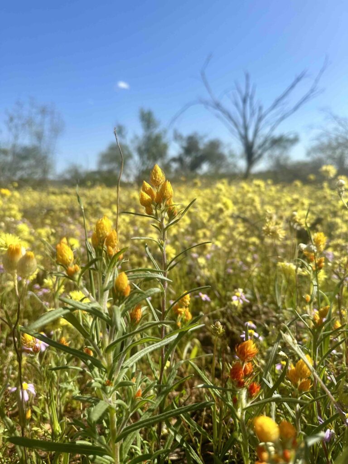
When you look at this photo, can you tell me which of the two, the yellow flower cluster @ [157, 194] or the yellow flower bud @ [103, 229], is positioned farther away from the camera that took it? the yellow flower cluster
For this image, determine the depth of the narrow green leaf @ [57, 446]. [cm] 23.3 cm
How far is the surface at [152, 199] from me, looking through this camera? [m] 0.316 m
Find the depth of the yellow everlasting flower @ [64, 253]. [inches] 9.3 in
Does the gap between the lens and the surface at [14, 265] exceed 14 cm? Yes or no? yes
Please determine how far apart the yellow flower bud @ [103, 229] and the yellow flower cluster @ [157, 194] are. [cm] 8.1 cm
